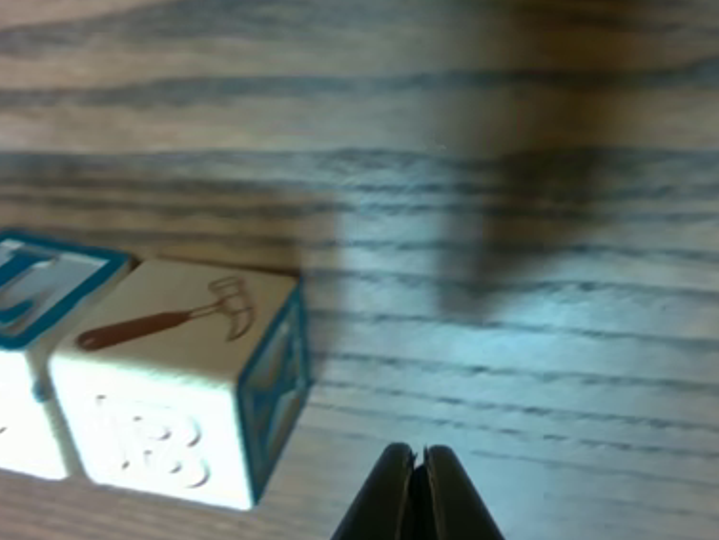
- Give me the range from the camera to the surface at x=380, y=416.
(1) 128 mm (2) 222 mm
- 1
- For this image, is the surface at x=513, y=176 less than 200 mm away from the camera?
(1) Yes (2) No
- 1
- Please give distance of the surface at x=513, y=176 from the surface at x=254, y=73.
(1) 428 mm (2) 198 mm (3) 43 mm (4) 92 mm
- 3
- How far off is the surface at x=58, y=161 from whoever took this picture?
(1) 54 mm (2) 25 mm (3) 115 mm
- 3
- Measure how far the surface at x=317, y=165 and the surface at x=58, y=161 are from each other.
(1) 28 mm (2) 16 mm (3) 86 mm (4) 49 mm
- 4
